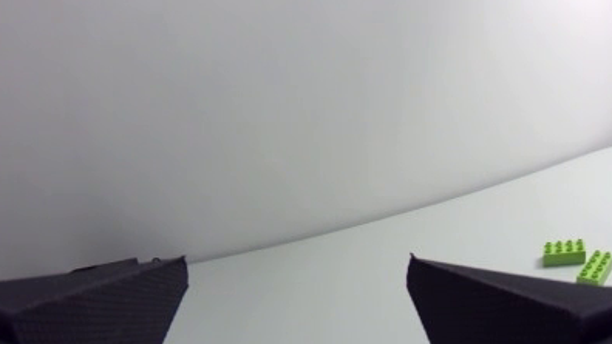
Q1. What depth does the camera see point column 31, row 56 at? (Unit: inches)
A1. 29.5 inches.

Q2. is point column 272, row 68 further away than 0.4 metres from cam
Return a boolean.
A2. True

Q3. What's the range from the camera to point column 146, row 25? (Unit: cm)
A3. 73.6 centimetres.

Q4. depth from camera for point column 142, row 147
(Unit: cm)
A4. 78.7 centimetres.

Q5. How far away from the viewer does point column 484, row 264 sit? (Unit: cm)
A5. 44.4 centimetres.

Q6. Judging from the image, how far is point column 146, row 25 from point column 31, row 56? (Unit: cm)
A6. 41.0 centimetres.

